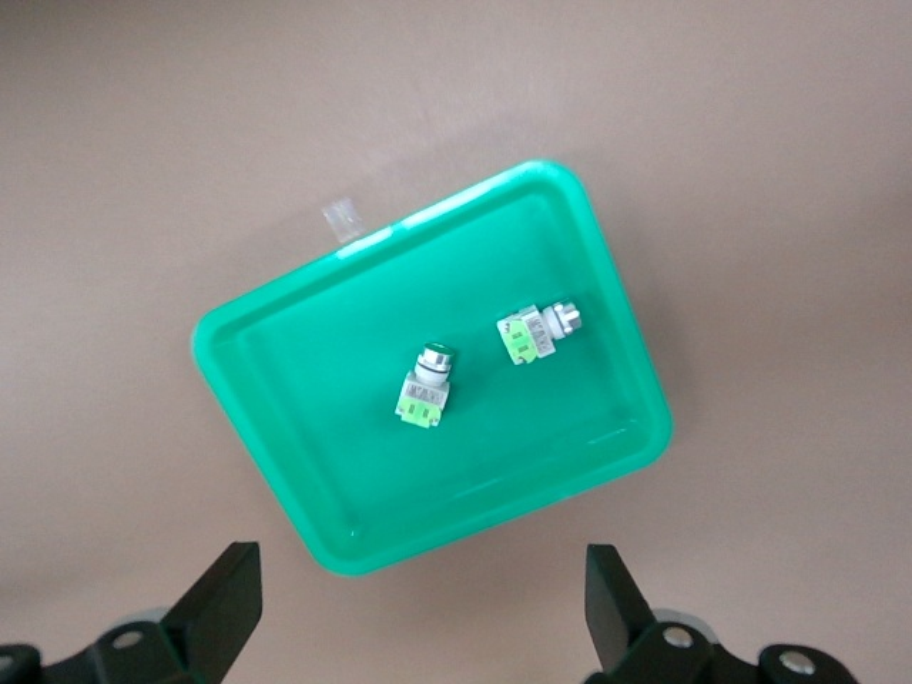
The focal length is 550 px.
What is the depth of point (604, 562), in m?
0.137
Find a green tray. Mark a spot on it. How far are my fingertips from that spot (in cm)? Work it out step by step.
Where the fingertips would meet: at (425, 556), depth ≈ 16.4 cm
Green tray: at (305, 359), depth ≈ 47.0 cm
Ahead = object depth - fingertip depth = 47.0 - 16.4 = 30.6 cm
Right of the fingertips ≈ -12.1 cm
Down from the fingertips ≈ -5.2 cm
Distance = √(ahead² + right² + down²) = √(30.6² + (-12.1)² + (-5.2)²) = 33.3 cm
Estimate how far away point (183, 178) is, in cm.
43.5
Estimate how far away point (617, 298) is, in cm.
42.2
